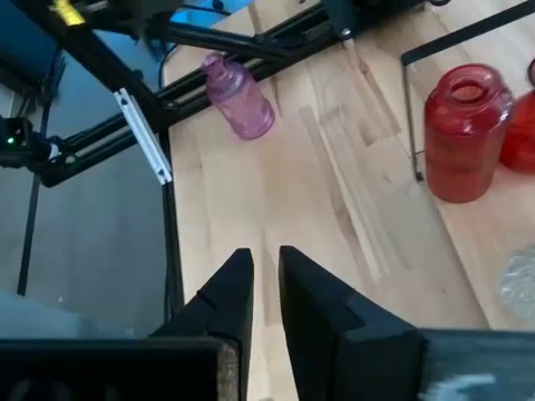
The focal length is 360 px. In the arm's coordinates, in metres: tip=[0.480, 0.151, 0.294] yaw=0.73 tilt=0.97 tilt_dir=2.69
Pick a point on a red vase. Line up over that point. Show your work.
Red vase: at (469, 104)
Where the gripper would land: (395, 356)
Error right in the picture ≈ 0.092 m
Error up in the picture ≈ 0.127 m
Picture right, in the arm's axes = (cos(yaw), sin(yaw)) = (cos(0.73), sin(0.73)) = (0.745, 0.667)
Picture up, in the arm's axes = (-sin(yaw), cos(yaw)) = (-0.667, 0.745)
Move = error right · picture right + error up · picture up = 0.092 · (0.745, 0.667) + 0.127 · (-0.667, 0.745) = (-0.016, 0.156) m
New position = tip + move = (0.480, 0.151) + (-0.016, 0.156) = (0.464, 0.307) m
Distance to move = √((-0.016)² + 0.156²) = 0.157 m
Already lined up (within 0.02 m)? 0.157 ≥ 0.02, so no
